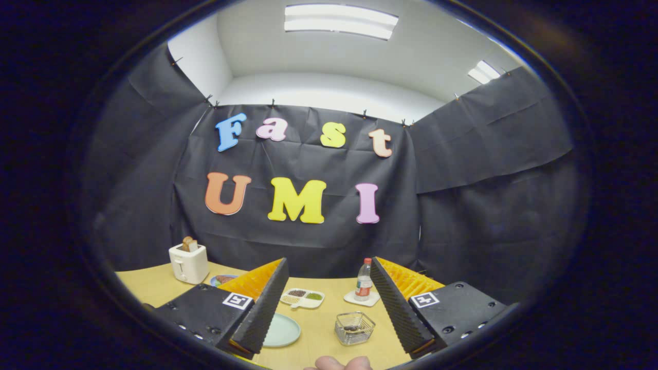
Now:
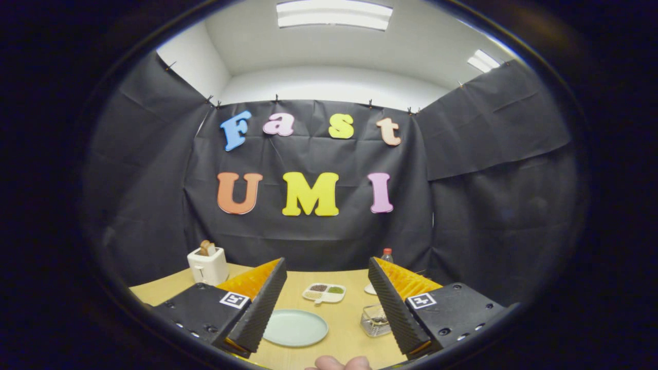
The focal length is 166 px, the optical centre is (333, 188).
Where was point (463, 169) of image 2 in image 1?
[454, 183]
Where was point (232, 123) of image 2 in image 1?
[227, 124]
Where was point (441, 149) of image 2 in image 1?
[432, 162]
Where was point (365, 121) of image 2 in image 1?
[357, 131]
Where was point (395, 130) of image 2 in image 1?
[386, 142]
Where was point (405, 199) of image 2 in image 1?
[392, 211]
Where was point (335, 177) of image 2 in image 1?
[323, 185]
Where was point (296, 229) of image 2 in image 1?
[281, 234]
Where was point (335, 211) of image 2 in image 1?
[320, 219]
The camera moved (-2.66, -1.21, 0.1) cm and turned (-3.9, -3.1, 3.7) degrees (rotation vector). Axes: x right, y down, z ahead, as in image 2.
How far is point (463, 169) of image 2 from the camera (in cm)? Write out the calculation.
Same point in image 1: (454, 183)
Lens distortion: too large to triangulate
Depth ~ 83.2 cm
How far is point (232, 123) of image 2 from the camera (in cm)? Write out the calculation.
Same point in image 1: (227, 124)
Lens distortion: too large to triangulate
Depth ~ 108.7 cm
